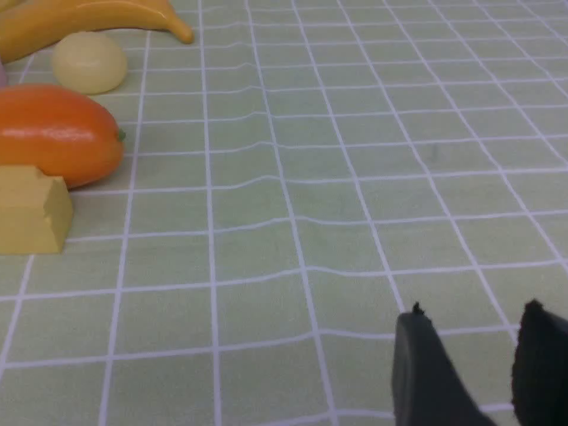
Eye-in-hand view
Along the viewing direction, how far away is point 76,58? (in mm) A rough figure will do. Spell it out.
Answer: Four hundred one millimetres
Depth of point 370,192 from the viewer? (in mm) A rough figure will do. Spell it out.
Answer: Three hundred forty-two millimetres
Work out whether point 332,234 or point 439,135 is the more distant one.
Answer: Point 439,135
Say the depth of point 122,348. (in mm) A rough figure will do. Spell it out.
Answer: Two hundred fifty-two millimetres
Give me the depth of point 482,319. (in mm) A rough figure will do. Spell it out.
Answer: Two hundred seventy-two millimetres
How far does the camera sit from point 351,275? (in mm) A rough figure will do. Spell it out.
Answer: Two hundred ninety-one millimetres
